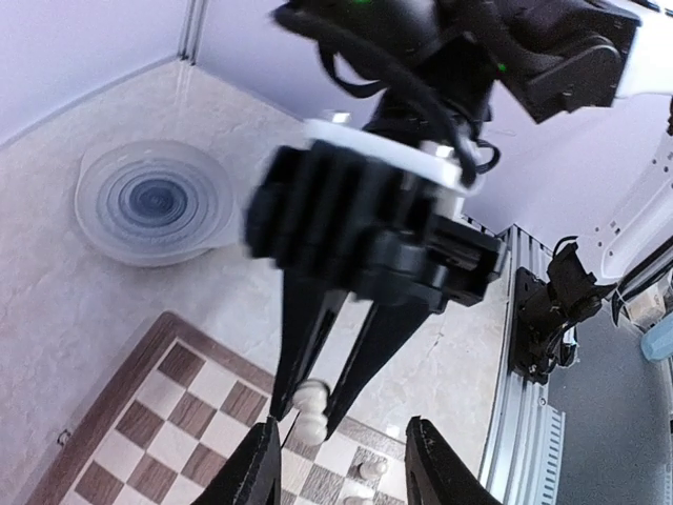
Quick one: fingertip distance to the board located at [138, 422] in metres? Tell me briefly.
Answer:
The gap from the gripper tips to the board located at [138, 422] is around 0.222 m.
